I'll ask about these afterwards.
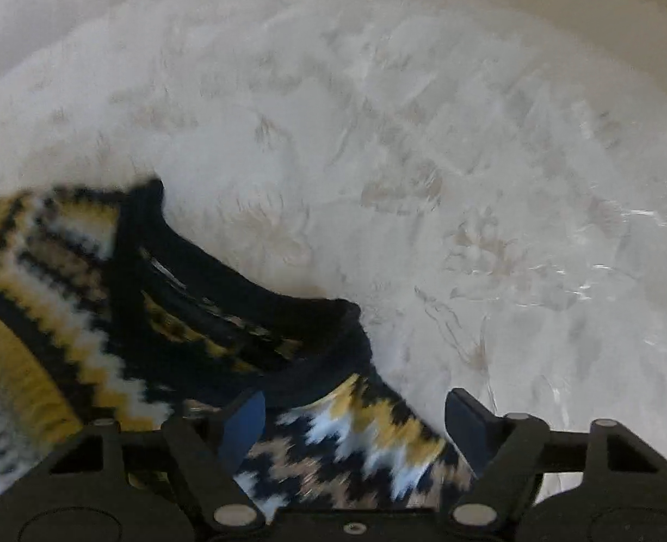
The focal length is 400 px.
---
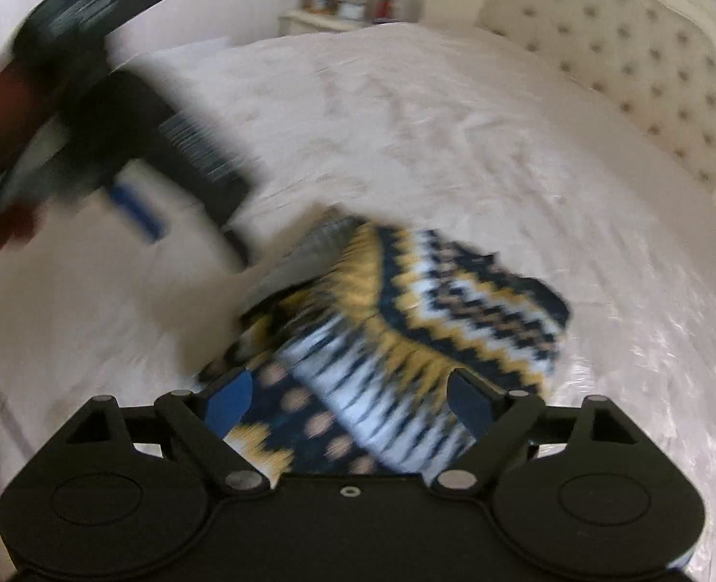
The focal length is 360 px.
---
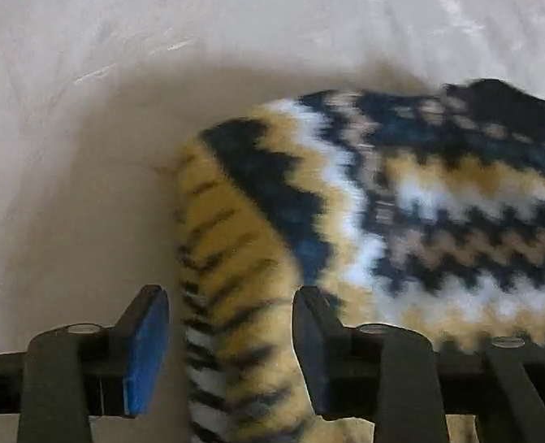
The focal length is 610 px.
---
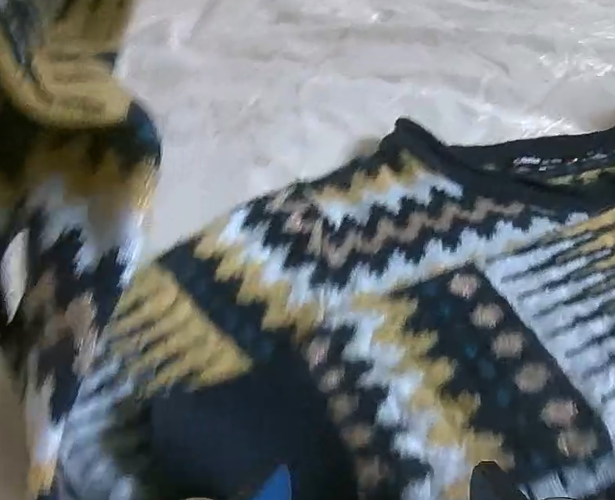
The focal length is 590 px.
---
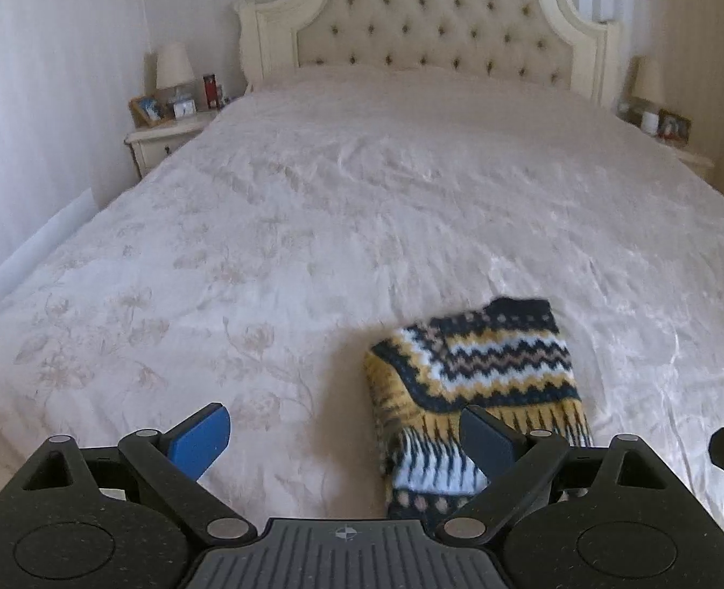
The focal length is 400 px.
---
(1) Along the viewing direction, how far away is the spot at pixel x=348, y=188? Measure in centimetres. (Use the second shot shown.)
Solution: 37
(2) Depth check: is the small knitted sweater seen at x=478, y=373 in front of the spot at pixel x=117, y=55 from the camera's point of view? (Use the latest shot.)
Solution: yes
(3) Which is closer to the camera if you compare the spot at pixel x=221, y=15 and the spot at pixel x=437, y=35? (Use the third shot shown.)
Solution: spot at pixel x=221, y=15
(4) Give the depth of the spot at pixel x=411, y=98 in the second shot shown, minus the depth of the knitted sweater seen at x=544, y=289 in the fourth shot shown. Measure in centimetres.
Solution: 38
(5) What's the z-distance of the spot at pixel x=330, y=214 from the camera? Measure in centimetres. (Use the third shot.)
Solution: 21
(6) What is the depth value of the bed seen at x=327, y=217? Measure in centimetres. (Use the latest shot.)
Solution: 64
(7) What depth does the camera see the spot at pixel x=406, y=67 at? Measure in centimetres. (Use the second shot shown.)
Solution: 72
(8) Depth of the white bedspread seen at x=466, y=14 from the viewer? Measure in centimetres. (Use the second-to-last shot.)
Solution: 48
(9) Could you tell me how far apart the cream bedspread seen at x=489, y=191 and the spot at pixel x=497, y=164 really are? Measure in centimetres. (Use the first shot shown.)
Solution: 3
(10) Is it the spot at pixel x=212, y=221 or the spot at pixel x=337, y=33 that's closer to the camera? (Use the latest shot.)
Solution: spot at pixel x=212, y=221
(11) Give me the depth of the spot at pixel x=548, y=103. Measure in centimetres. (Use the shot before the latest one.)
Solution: 34
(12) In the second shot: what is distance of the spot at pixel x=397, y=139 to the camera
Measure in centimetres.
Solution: 47
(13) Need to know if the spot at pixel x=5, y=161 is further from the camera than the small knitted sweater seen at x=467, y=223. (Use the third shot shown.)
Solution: no
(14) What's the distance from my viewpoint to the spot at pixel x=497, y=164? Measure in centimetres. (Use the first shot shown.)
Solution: 22
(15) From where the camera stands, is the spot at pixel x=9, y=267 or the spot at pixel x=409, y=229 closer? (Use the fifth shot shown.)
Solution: spot at pixel x=409, y=229
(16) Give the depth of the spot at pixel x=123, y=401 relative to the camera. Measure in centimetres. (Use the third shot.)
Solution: 10
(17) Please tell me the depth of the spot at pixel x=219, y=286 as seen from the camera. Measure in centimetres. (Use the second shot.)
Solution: 27
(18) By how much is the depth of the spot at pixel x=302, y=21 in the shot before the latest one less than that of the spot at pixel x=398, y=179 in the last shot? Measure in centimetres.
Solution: 23
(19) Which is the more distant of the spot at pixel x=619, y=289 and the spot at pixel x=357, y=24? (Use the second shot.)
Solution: spot at pixel x=357, y=24
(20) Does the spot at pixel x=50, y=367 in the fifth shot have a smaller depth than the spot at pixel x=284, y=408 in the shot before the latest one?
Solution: no
